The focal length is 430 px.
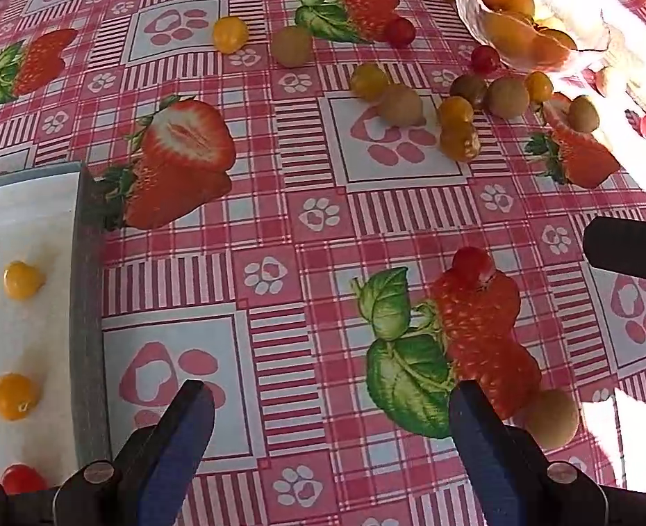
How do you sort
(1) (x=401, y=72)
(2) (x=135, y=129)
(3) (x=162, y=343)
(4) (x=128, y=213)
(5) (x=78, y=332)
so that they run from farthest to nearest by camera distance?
1. (1) (x=401, y=72)
2. (2) (x=135, y=129)
3. (4) (x=128, y=213)
4. (3) (x=162, y=343)
5. (5) (x=78, y=332)

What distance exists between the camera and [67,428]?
154 millimetres

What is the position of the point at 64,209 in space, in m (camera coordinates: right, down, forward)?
(-0.133, -0.029, 0.192)

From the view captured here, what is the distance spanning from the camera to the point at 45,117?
223 millimetres

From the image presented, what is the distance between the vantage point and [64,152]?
0.213 meters

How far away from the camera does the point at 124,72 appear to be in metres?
0.240

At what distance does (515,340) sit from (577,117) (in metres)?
0.162

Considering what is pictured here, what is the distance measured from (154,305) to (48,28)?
0.273 m

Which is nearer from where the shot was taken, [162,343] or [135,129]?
[162,343]

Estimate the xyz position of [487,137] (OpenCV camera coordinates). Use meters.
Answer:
(0.098, -0.075, 0.235)

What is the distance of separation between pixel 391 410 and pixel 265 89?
0.187 meters

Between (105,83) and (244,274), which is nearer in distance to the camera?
(244,274)

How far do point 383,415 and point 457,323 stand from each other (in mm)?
55

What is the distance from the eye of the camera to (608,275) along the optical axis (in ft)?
0.669

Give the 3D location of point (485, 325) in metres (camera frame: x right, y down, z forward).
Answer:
(0.076, 0.029, 0.189)

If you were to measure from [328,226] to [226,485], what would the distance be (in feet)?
0.411

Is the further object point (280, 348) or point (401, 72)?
point (401, 72)

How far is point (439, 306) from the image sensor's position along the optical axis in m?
0.191

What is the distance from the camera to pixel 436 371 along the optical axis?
17.9 cm

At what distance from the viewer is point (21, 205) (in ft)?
0.600

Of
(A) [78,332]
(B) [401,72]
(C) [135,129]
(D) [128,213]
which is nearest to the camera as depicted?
(A) [78,332]

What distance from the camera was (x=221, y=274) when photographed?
0.191 meters

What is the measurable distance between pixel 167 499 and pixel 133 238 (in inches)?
5.74
